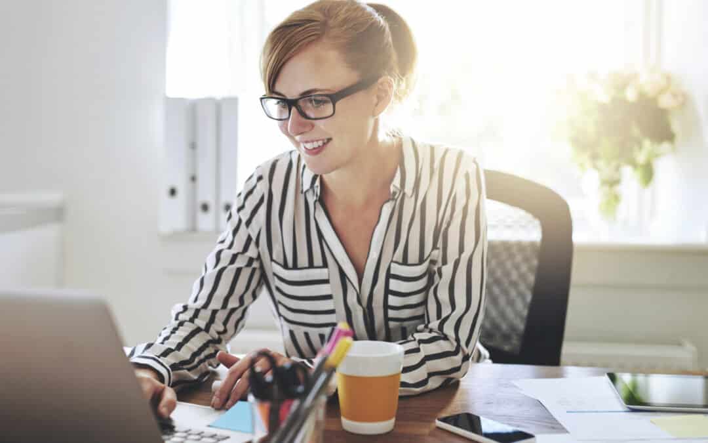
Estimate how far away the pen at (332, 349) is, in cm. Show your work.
Edge pixels: (347, 323), (314, 377)
Real size parallel to the image plane ≈ 5.1 cm
Size in the image = √((347 − 314)² + (377 − 323)²) = 63 px
Focal length ≈ 690 px
Distance = focal length × real size / size in the image = 690 × 5.1 / 63 = 55.9 cm
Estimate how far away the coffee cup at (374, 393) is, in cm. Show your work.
Edge pixels: (369, 340), (369, 434)
Real size parallel to the image plane ≈ 10.8 cm
Size in the image = 434 − 340 = 94 px
Distance = focal length × real size / size in the image = 690 × 10.8 / 94 = 79.3 cm
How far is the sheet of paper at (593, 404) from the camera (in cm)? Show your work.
Edge pixels: (515, 382), (671, 437)
Real size parallel to the image plane ≈ 20.8 cm
Size in the image = √((671 − 515)² + (437 − 382)²) = 165 px
Distance = focal length × real size / size in the image = 690 × 20.8 / 165 = 87.0 cm
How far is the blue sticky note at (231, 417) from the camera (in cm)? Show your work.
Edge pixels: (209, 425), (252, 425)
Real size parallel to the image plane ≈ 5.1 cm
Size in the image = 252 − 209 = 43 px
Distance = focal length × real size / size in the image = 690 × 5.1 / 43 = 81.8 cm
